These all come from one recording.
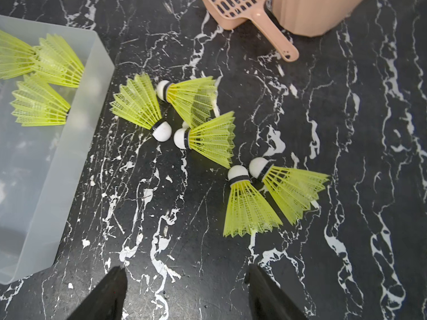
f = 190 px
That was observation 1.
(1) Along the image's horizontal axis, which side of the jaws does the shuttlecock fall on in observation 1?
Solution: left
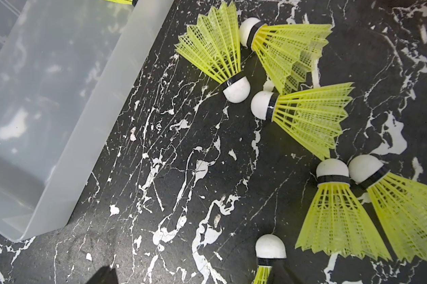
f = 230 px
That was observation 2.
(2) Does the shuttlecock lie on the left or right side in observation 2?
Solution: right
